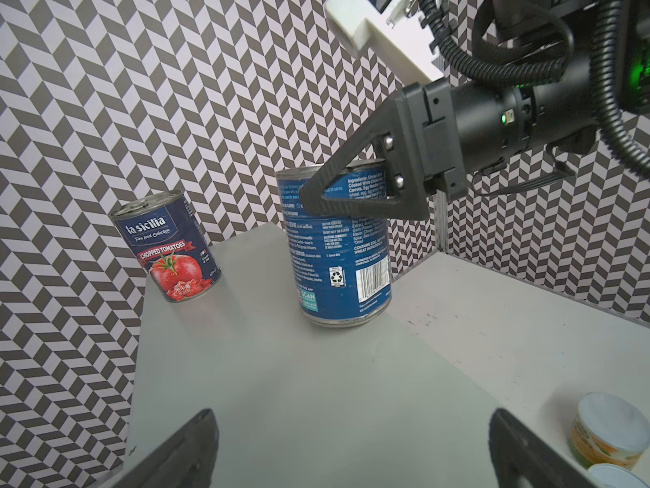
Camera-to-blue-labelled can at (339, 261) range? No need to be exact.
207 mm
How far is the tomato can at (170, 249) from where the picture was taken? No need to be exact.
324 mm
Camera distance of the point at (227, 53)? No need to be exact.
529 mm
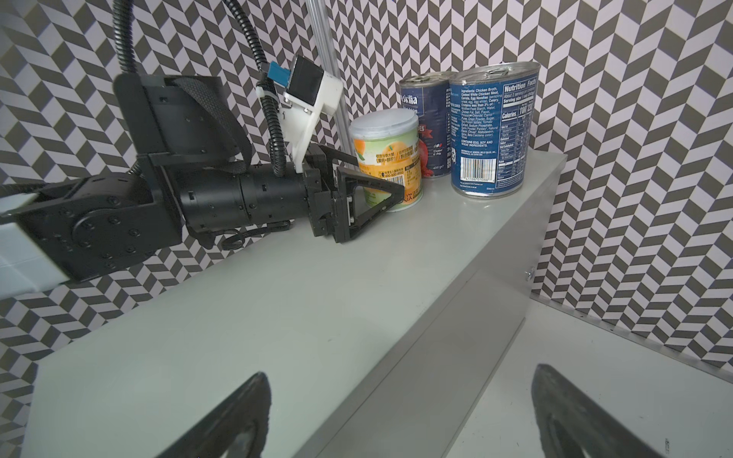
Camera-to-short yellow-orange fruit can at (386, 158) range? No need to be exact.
265 mm
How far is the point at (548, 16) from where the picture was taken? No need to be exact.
377 mm
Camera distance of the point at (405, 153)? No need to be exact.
269 mm
